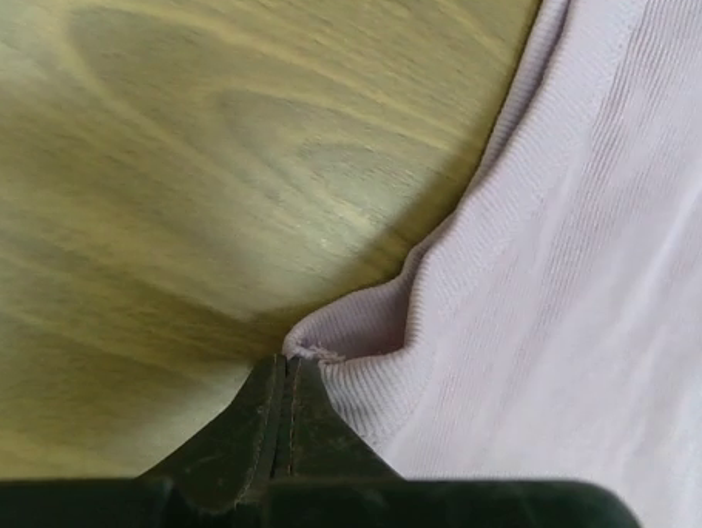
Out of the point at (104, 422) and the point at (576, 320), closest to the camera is the point at (104, 422).
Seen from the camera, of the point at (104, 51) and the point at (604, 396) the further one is the point at (604, 396).
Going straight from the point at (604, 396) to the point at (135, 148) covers 0.17 m.
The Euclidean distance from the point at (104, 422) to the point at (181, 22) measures 0.10 m.
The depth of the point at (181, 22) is 0.13 m.
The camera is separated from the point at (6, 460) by 0.14 m.
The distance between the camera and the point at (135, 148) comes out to 0.13 m.
